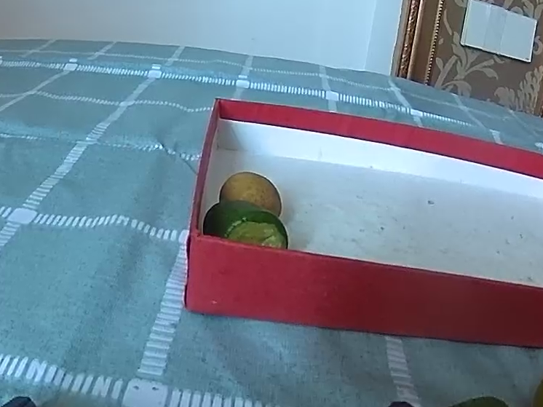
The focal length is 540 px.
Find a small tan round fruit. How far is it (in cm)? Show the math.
Position in the image: (244, 186)
Opposite edges: (223, 183), (280, 198)
Size in the image = √((280 - 223)² + (198 - 183)²) = 59 px
True size ≈ 2.8 cm
Depth = focal length · true size / size in the image = 540 · 2.8 / 59 = 25.6 cm
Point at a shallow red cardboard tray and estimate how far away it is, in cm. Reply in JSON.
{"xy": [341, 176], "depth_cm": 33.0}
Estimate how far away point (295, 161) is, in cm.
34.2
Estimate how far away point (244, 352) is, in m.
0.194
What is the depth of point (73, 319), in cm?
19.8
